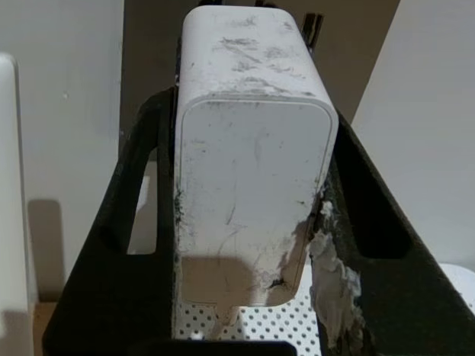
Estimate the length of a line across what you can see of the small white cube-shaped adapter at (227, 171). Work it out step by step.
Real span ≈ 3.0 cm
Edge pixels: (173, 169), (326, 175)
Span in pixels = √((326 - 173)² + (175 - 169)²) = 153 px
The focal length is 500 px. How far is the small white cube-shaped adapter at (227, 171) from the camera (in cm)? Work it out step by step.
Depth = focal length · real span / span in pixels = 500 · 3.0 / 153 = 9.8 cm
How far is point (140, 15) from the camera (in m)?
0.152
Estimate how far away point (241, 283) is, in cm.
11.1
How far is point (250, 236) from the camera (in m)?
0.104
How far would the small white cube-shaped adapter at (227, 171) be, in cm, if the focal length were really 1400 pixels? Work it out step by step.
Depth = focal length · real span / span in pixels = 1400 · 3.0 / 153 = 27.5 cm
